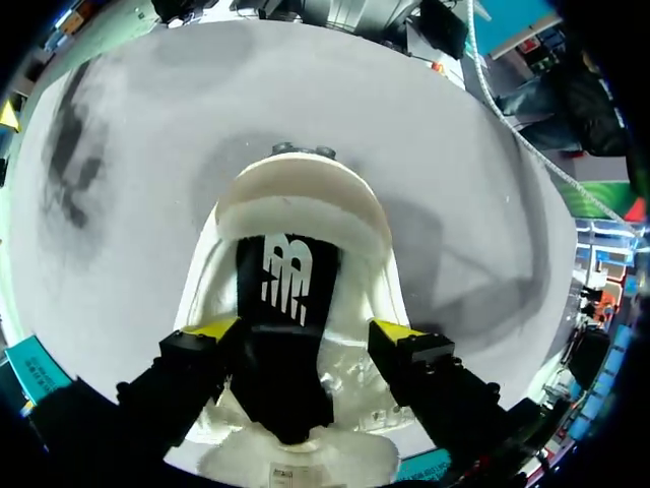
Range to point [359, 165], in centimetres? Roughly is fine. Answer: 16 centimeters from the camera.
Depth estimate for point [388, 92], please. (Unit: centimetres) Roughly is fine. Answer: Somewhere near 16 centimeters.
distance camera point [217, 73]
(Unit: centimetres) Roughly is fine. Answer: That's 14 centimeters.
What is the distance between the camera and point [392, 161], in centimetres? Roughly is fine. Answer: That's 17 centimeters.
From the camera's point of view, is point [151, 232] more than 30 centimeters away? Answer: no
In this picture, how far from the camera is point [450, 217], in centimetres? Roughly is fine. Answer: Its depth is about 18 centimeters.
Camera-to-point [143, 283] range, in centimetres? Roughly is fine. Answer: Close to 15 centimeters.
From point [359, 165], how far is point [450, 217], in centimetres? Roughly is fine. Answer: 10 centimeters
